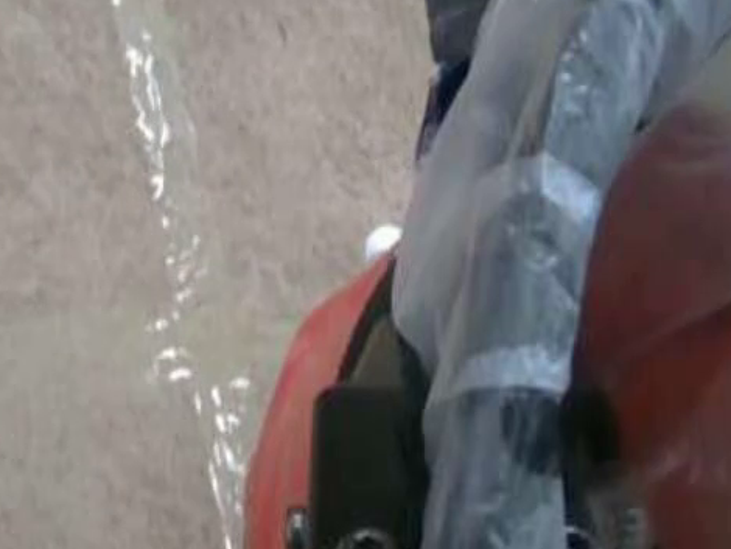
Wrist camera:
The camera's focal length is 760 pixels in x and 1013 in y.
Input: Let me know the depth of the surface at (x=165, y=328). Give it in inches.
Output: 19.8 inches
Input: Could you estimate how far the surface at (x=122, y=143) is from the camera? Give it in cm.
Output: 54.3 centimeters
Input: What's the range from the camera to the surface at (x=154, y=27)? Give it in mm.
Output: 597 millimeters
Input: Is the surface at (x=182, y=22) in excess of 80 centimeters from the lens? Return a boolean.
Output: False
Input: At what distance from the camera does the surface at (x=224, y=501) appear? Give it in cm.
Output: 47.9 centimeters
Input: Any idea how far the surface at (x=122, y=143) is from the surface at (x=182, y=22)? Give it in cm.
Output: 10.9 centimeters
